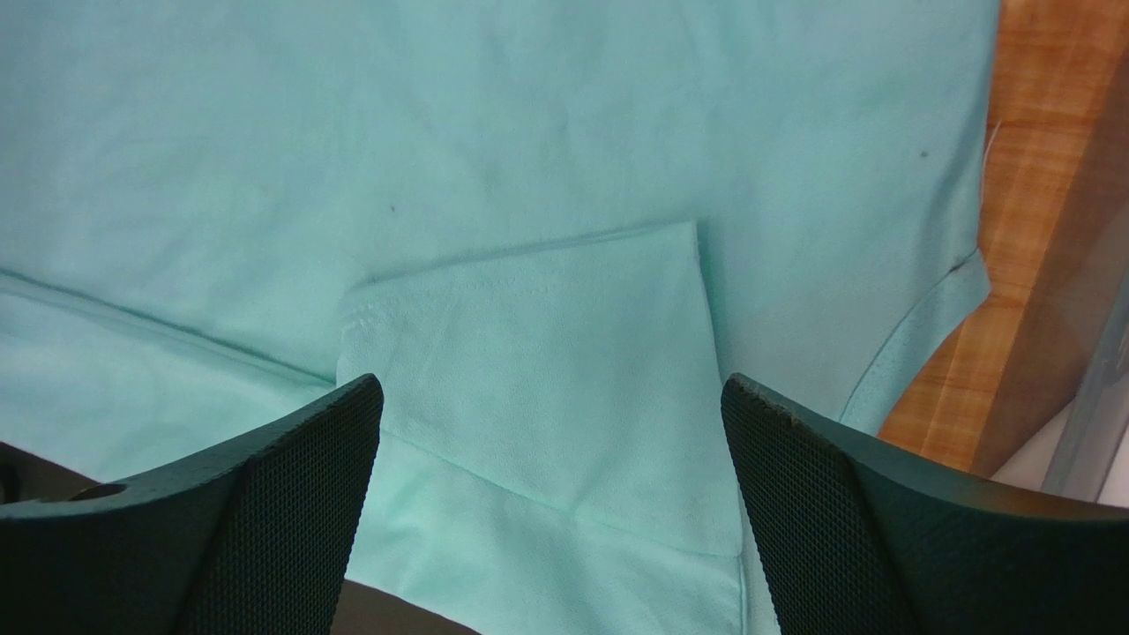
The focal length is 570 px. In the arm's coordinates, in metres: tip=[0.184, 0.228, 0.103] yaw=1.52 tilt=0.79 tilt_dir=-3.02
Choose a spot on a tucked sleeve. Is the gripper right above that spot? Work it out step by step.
Tucked sleeve: at (583, 331)
Going straight down, the gripper lands at: (596, 333)
Error right in the image ~ -0.005 m
Error up in the image ~ 0.001 m
Image right, in the arm's axes = (cos(yaw), sin(yaw)) = (cos(1.52), sin(1.52)) = (0.051, 0.999)
Image up, in the arm's axes = (-sin(yaw), cos(yaw)) = (-0.999, 0.051)
Move = error right * image right + error up * image up = -0.005 * (0.051, 0.999) + 0.001 * (-0.999, 0.051) = (-0.001, -0.005) m
Goal = tip + move = (0.184, 0.228) + (-0.001, -0.005) = (0.183, 0.223) m
Length of the move = sqrt((-0.001)**2 + (-0.005)**2) = 0.005 m
Lined up (within 0.02 m)? 0.005 < 0.02, so yes
